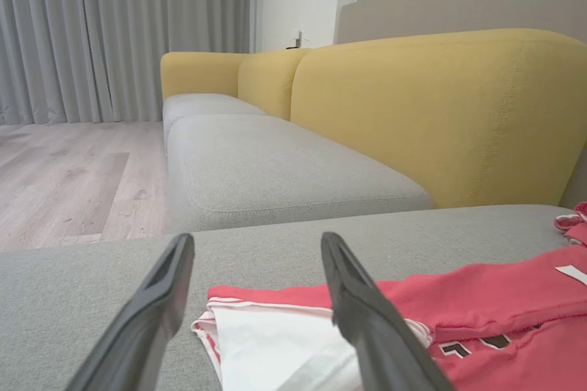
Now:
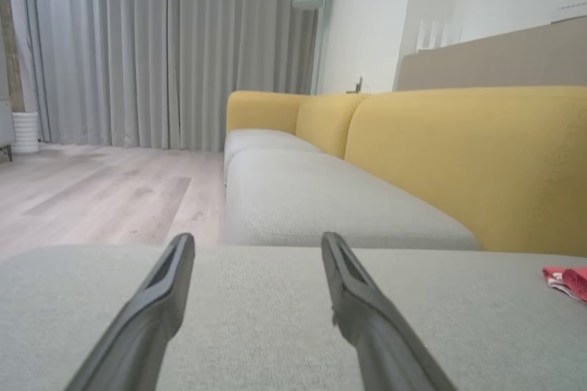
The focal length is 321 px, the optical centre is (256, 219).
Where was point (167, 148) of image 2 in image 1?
[99, 121]
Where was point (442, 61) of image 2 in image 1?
[381, 9]
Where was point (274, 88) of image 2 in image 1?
[211, 46]
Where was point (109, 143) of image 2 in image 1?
[31, 120]
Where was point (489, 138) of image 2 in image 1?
[435, 88]
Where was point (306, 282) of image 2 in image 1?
[261, 274]
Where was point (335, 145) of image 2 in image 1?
[279, 106]
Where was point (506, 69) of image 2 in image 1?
[445, 15]
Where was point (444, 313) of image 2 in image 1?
hidden
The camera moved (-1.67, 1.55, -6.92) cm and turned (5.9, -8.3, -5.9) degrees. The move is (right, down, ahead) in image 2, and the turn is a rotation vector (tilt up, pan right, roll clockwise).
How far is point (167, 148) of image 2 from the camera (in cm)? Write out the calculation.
In image 1: (99, 121)
Lens distortion: small
Corrected for the turn = (99, 121) rotated by (-5.9, 8.3, 5.9) degrees = (165, 148)
Parallax in x = 165 - 167 = -2 px, too small to triangulate
Estimated depth: about 371.1 cm
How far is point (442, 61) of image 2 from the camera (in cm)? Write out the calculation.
In image 1: (381, 9)
Lens distortion: small
Corrected for the turn = (381, 9) rotated by (-5.9, 8.3, 5.9) degrees = (449, 56)
Parallax in x = 449 - 442 = 7 px, too small to triangulate
Estimated depth: about 140.8 cm
